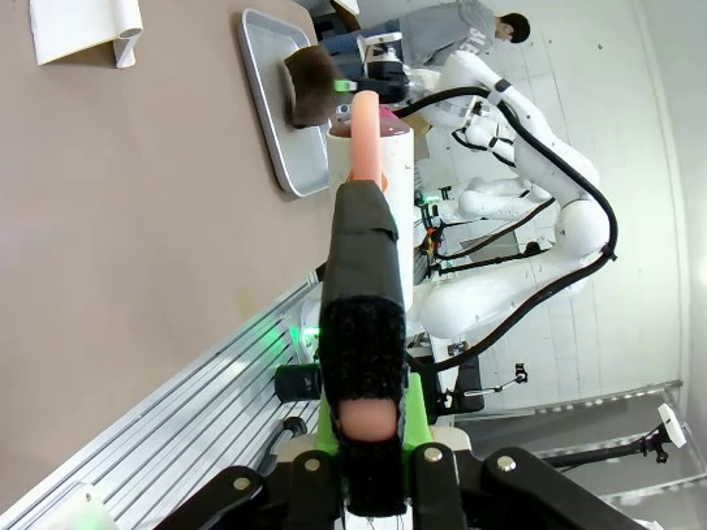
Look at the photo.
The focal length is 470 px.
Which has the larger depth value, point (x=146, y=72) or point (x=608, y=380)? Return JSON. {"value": "point (x=608, y=380)"}
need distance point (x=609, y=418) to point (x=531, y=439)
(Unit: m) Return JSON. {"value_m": 0.8}
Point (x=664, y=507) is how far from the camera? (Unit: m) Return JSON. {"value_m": 2.5}
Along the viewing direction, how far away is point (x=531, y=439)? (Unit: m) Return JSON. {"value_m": 3.9}
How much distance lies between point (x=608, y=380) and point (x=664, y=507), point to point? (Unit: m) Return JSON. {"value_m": 1.6}
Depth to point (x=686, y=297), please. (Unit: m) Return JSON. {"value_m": 3.4}
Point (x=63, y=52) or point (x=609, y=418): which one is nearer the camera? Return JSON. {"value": "point (x=63, y=52)"}
